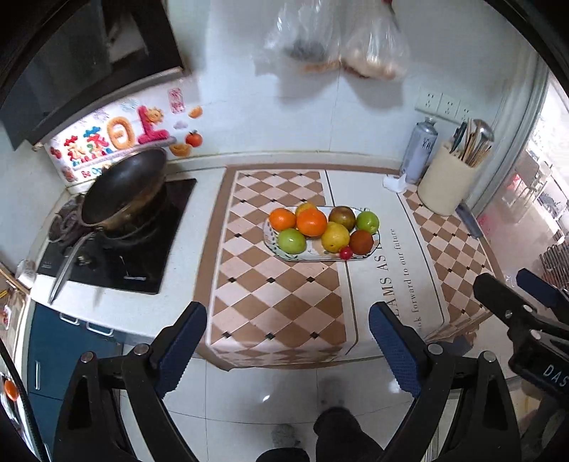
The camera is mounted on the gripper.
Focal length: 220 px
Of the grey can near <421, 149> and the checked mat near <270, 295>, nearest the camera position is the checked mat.
Of the pair the small red fruit near <346, 253> and the dark wok near <125, 188>, the one farther out is the dark wok.
In the comparison between the bench near <199, 213> and the green apple near <292, 240>, the closer to the camera is the green apple.
The green apple near <292, 240> measures 0.060 m across.
The range from the camera to the red-orange fruit near <361, 242> is 0.445 m.
In reality, the yellow fruit near <335, 236> is 0.059 m wide.
